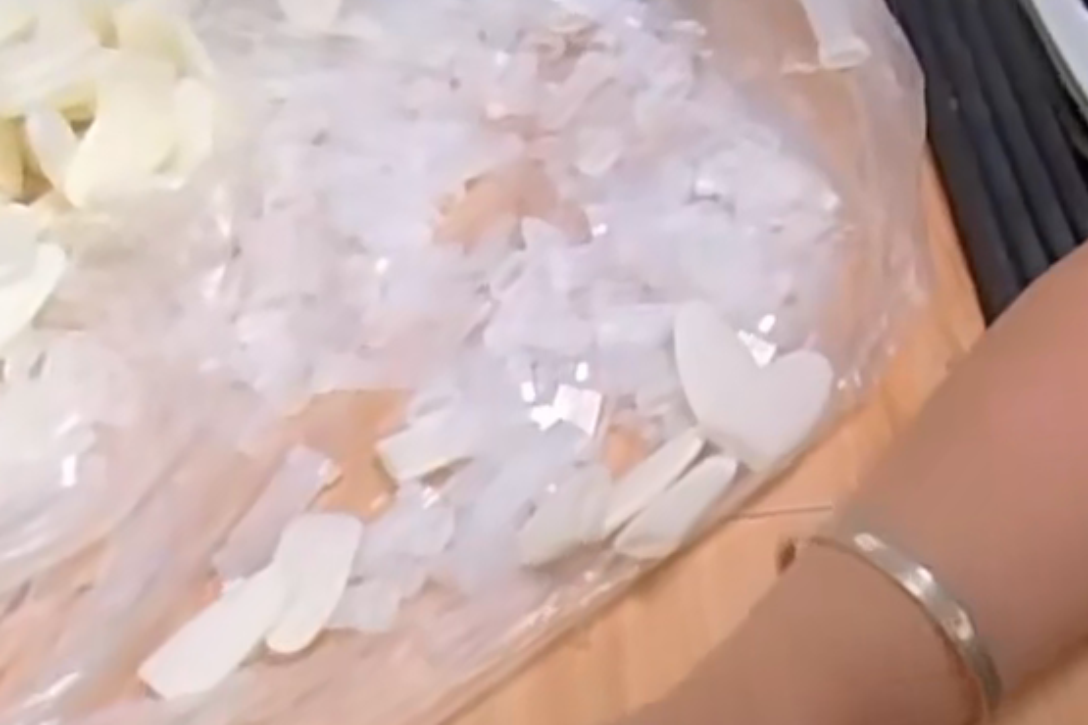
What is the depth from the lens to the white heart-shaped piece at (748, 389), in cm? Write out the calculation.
Edge pixels: (673, 327), (830, 396)
True size parallel to the image plane ≈ 5.1 cm
Size in pixels = sqrt((830 - 673)^2 + (396 - 327)^2) = 171 px
Focal length ≈ 1420 px
Depth = focal length * true size / size in pixels = 1420 * 5.1 / 171 = 42.4 cm
